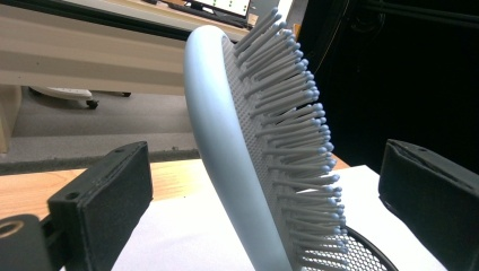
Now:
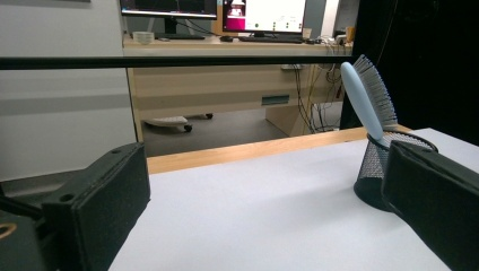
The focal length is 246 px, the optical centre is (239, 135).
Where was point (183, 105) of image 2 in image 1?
[74, 74]
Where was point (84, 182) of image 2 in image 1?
on the gripper
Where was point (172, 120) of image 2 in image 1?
[70, 91]
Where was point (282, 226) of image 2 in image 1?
out of view
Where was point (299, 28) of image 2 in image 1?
[244, 11]
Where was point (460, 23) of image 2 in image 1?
[400, 43]
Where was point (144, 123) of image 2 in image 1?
[27, 90]
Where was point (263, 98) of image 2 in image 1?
hidden
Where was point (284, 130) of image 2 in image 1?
hidden
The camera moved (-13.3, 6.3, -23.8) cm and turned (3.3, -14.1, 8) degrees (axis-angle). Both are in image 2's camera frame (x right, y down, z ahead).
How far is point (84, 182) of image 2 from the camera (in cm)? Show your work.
Match in image 1: it moves with the camera, so can't triangulate
Estimated depth ≈ 6.3 cm
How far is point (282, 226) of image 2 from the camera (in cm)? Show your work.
Match in image 1: out of view, so can't triangulate
Estimated depth ≈ 32.3 cm
